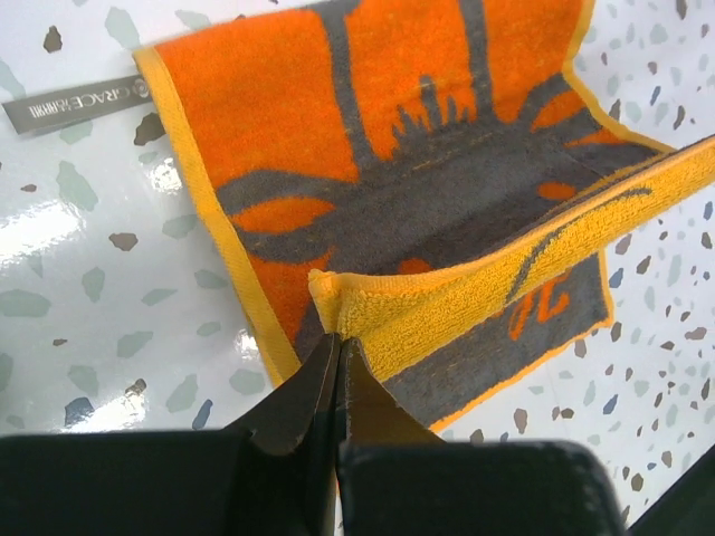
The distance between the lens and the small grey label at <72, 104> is 18.2 cm.
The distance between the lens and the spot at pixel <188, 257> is 20.8 cm.
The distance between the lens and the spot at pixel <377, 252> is 22.4 cm.
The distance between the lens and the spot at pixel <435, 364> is 26.8 cm.
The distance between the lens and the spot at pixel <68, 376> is 19.3 cm.
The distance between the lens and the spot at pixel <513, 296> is 17.0 cm.
